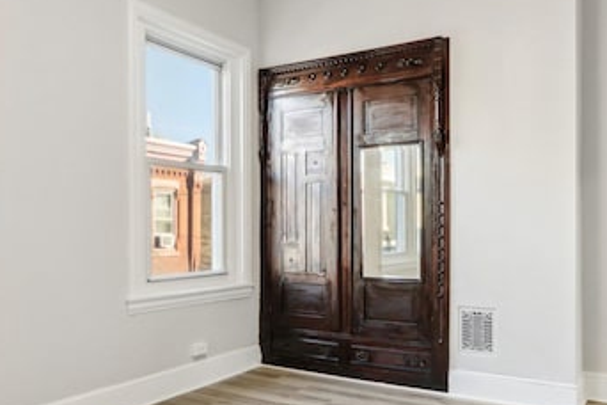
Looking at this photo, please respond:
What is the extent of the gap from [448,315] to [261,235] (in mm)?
1766

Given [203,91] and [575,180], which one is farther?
[203,91]

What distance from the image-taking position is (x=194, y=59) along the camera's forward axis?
14.5 feet

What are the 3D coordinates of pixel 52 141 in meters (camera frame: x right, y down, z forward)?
(-1.40, -0.34, 3.33)

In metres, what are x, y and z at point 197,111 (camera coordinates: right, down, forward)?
(-0.79, -0.70, 4.42)

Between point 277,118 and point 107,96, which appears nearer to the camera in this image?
point 107,96

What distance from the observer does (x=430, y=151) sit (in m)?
3.84

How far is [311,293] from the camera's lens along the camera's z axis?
4406 millimetres

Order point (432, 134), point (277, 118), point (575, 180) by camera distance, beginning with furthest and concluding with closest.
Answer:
point (277, 118) → point (432, 134) → point (575, 180)

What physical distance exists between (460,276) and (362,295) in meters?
0.81

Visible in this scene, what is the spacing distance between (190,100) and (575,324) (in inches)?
126

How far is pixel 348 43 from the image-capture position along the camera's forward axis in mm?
4313

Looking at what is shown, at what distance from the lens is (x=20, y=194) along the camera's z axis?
3168 mm

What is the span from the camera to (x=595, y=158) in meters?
3.48

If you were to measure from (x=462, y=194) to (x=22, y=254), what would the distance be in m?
2.70

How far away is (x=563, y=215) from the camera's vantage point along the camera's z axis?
3.29m

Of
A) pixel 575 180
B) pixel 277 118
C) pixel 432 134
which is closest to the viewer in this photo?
pixel 575 180

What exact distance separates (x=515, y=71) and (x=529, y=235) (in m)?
1.10

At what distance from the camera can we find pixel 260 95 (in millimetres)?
4759

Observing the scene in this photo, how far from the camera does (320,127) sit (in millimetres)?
4402

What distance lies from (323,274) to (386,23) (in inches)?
78.2

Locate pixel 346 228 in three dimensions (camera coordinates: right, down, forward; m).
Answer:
(0.36, 0.21, 4.23)
